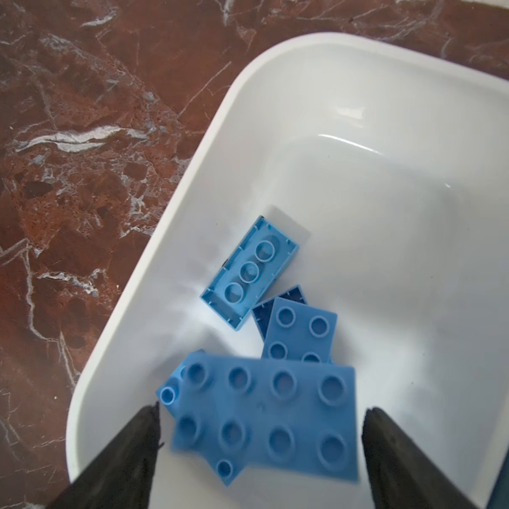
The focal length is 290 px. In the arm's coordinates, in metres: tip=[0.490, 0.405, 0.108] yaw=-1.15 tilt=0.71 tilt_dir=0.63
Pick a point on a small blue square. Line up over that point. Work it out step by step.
Small blue square: pixel (301, 335)
Spot straight below the gripper: (284, 377)
Gap right in the image ≈ 0.013 m
Gap up in the image ≈ 0.025 m
Image right, in the arm's axes = (cos(yaw), sin(yaw)) = (cos(-1.15), sin(-1.15)) = (0.408, -0.913)
Image up, in the arm's axes = (-sin(yaw), cos(yaw)) = (0.913, 0.408)
Move = gap right * image right + gap up * image up = 0.013 * (0.408, -0.913) + 0.025 * (0.913, 0.408) = (0.028, -0.002) m
Target = tip + move = (0.490, 0.405) + (0.028, -0.002) = (0.518, 0.403) m
Length of the move = sqrt(0.028^2 + (-0.002)^2) = 0.028 m
Lined up to begin with (within 0.02 m)? 0.028 >= 0.02, so no
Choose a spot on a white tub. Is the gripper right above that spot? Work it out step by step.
White tub: pixel (345, 48)
Spot straight below the gripper: (284, 377)
Gap right in the image ≈ 0.039 m
Gap up in the image ≈ 0.154 m
Image right, in the arm's axes = (cos(yaw), sin(yaw)) = (cos(-1.15), sin(-1.15)) = (0.408, -0.913)
Image up, in the arm's axes = (-sin(yaw), cos(yaw)) = (0.913, 0.408)
Move = gap right * image right + gap up * image up = 0.039 * (0.408, -0.913) + 0.154 * (0.913, 0.408) = (0.157, 0.027) m
Target = tip + move = (0.490, 0.405) + (0.157, 0.027) = (0.647, 0.432) m
Length of the move = sqrt(0.157^2 + 0.027^2) = 0.159 m
Lined up (within 0.02 m)? 0.159 >= 0.02, so no
